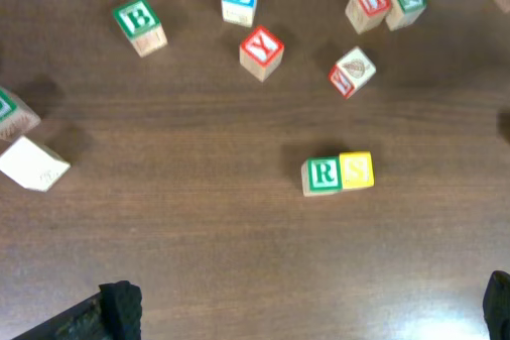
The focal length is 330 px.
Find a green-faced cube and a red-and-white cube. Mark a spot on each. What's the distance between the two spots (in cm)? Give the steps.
Green-faced cube: pixel (135, 16), depth ≈ 28.3 cm
Red-and-white cube: pixel (263, 46), depth ≈ 30.0 cm
Offset in the image plane ≈ 11.2 cm
Depth offset = 30.0 - 28.3 = 1.7 cm
Straight-line distance = √(offset in the image plane² + depth offset²) = √(11.2² + 1.7²) = 11.3 cm
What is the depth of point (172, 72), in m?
0.31
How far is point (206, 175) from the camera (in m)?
0.30
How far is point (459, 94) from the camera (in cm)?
36.6
